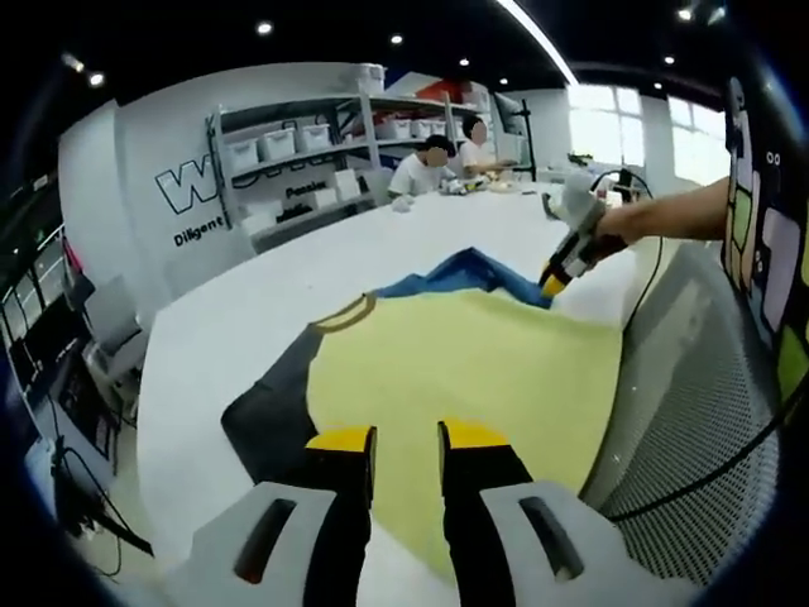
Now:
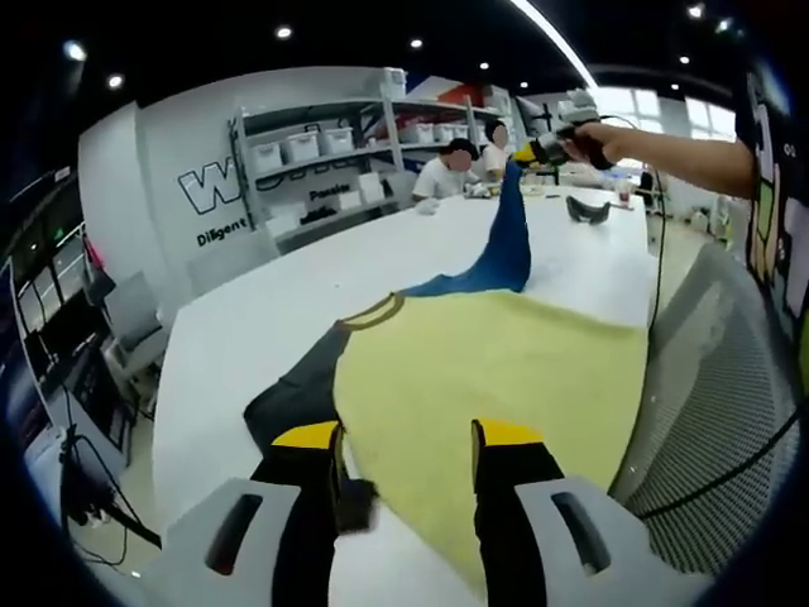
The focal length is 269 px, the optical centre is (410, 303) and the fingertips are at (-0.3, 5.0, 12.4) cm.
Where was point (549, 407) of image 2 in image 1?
[518, 408]
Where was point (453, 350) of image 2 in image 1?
[423, 352]
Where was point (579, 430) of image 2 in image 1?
[549, 431]
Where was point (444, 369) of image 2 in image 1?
[414, 371]
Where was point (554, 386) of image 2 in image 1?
[524, 386]
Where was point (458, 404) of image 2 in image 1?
[427, 405]
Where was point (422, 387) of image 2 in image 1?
[393, 389]
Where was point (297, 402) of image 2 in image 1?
[274, 406]
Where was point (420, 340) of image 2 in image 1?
[391, 342]
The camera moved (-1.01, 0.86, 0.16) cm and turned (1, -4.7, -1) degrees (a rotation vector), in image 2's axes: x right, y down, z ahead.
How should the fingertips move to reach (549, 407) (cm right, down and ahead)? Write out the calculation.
Same point in image 1: (518, 408)
Lens distortion: too large to triangulate
Depth by eye: about 22.7 cm
Right of the camera: about 13.8 cm
Down from the camera: about 10.4 cm
From the fingertips = (right, down, depth) - fingertips = (13.8, 10.4, 22.7) - (-0.3, 5.0, 12.4) = (14.1, 5.4, 10.3) cm
Between the fingers? no
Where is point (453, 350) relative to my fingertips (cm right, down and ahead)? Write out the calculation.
Same point in image 1: (423, 352)
Lens distortion: small
With the camera's turn undone = (423, 352) rotated by (-1, 4.7, 1) degrees = (444, 358)
Disparity in x = 444 - 453 = -9 px, too small to triangulate
Depth by eye: about 33.7 cm
Right of the camera: about 5.4 cm
Down from the camera: about 6.1 cm
From the fingertips = (right, down, depth) - fingertips = (5.4, 6.1, 33.7) - (-0.3, 5.0, 12.4) = (5.7, 1.1, 21.3) cm
Between the fingers? no
